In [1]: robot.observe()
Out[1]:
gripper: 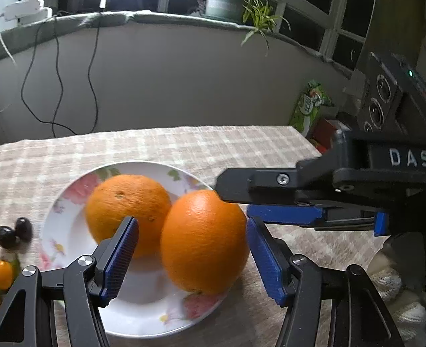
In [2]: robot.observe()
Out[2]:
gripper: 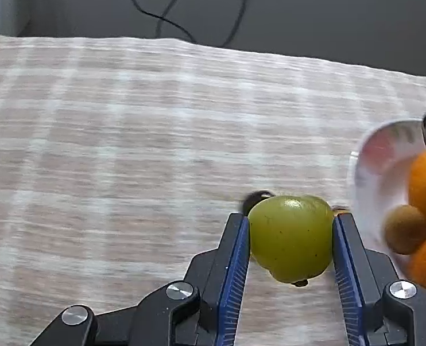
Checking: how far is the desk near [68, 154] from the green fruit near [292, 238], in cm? 15.4
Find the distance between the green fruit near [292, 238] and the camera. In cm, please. 11.1
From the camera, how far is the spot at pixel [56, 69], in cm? 25.4
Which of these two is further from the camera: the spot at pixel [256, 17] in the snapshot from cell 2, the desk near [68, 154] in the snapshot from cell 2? spot at pixel [256, 17] in the snapshot from cell 2
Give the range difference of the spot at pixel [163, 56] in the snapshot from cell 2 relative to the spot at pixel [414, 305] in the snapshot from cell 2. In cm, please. 21.5
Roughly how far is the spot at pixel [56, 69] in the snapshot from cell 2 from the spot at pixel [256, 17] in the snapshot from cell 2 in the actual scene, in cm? 41.1
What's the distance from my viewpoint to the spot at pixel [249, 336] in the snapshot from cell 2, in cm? 15.5
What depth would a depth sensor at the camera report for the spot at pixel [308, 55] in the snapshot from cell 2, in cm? 62.4
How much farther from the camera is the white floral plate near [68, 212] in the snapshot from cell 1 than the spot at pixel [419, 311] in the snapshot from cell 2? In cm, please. 9.3
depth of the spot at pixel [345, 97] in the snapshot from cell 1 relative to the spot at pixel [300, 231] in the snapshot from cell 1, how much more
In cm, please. 70.4
